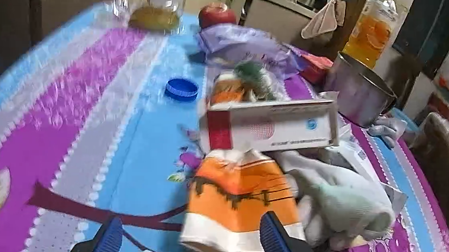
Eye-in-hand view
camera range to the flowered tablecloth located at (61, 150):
20.2 centimeters.
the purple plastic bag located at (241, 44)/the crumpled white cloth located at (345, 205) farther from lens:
The purple plastic bag.
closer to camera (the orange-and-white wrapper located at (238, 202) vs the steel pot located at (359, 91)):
The orange-and-white wrapper.
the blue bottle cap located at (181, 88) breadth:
4.0 centimeters.
